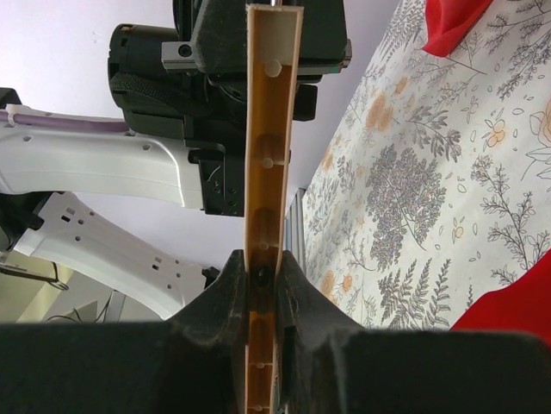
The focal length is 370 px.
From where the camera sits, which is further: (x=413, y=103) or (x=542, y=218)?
(x=413, y=103)

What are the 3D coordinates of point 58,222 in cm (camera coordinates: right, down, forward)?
(-21.3, 1.6, 35.7)

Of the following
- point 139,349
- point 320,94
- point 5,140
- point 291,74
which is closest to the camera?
point 139,349

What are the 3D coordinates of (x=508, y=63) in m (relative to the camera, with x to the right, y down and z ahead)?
(0.156, -0.096, 0.253)

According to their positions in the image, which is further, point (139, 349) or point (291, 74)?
point (291, 74)

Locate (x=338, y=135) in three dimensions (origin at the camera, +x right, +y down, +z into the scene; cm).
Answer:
(9.7, -11.0, 58.2)

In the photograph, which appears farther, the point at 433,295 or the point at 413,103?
the point at 413,103

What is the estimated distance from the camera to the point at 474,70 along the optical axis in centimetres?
28.8

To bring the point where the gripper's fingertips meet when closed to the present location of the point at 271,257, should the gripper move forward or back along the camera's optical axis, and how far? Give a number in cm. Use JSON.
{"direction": "back", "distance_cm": 3.5}

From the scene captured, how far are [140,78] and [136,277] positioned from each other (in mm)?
236

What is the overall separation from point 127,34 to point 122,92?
3.6 cm

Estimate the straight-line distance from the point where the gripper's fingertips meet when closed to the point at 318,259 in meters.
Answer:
0.360

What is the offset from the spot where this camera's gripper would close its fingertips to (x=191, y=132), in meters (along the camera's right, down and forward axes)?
(-0.055, -0.072, 0.113)

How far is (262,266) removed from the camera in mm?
116

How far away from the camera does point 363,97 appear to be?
52.2cm

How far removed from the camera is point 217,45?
13.7 cm

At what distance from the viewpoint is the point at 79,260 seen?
14.81 inches

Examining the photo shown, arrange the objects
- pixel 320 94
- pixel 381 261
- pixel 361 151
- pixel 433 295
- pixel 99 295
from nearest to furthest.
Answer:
pixel 433 295, pixel 381 261, pixel 361 151, pixel 320 94, pixel 99 295

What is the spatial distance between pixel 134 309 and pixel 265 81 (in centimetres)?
87.3

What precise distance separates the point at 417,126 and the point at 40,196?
1.195 feet

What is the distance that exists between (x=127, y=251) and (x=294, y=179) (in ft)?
1.255

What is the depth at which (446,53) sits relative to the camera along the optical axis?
12.96 inches

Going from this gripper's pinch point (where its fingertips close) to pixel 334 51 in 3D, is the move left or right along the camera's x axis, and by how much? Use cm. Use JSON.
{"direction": "right", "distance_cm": 2.7}

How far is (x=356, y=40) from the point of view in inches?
21.96

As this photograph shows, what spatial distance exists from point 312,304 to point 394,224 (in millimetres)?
263

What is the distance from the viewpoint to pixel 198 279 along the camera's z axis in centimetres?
44.9

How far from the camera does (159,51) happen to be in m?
0.228
